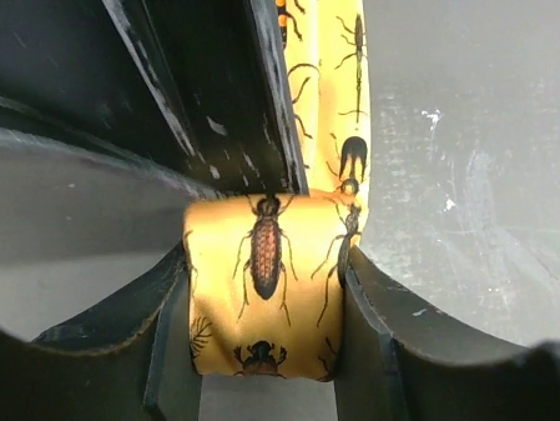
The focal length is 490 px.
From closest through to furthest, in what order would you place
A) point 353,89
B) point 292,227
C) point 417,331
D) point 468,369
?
point 468,369 < point 417,331 < point 292,227 < point 353,89

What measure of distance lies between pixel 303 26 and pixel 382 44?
0.112 feet

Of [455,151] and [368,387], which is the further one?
[455,151]

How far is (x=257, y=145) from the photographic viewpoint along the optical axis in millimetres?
108

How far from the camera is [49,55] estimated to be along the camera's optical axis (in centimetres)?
8.5

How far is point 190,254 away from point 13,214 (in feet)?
0.239

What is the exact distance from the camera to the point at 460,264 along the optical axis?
0.156 m

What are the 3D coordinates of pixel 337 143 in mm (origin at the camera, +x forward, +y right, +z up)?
(145, 17, 20)

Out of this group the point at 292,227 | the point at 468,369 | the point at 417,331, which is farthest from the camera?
the point at 292,227

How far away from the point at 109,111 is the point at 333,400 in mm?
106

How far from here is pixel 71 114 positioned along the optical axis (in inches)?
3.78

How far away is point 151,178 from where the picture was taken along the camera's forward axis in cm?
15.2

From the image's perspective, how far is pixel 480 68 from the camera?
0.534ft

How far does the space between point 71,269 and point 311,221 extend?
0.081 meters

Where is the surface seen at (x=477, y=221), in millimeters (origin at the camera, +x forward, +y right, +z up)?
(158, 63, -3)

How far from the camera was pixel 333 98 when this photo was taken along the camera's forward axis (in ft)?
0.476

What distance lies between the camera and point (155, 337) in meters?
0.077

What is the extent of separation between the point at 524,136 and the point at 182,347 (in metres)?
0.130

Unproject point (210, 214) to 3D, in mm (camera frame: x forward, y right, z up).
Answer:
(115, -16, -1)

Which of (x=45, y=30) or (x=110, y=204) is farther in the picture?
(x=110, y=204)

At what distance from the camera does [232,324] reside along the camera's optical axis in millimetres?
112

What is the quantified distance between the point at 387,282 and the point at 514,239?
0.250 ft
